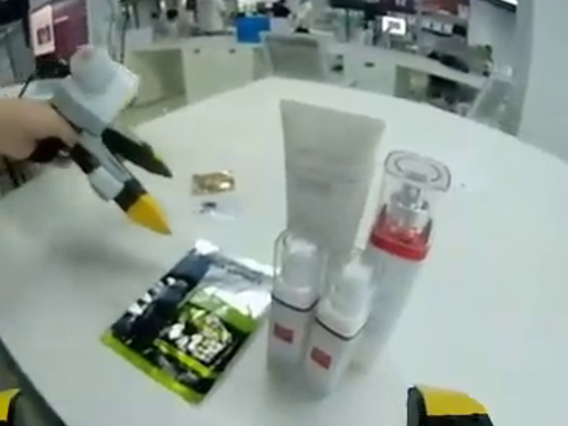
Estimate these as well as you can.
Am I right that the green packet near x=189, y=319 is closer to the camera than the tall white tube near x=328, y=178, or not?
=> no
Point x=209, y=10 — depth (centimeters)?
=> Somewhere near 411.3 centimeters.
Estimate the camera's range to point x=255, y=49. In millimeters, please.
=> Somewhere near 2402 millimeters.
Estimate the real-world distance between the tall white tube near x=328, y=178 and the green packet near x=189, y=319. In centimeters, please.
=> roughly 17.9 centimeters
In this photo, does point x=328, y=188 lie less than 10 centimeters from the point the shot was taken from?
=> no
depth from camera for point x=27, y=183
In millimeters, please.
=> Roughly 503 millimeters from the viewpoint.
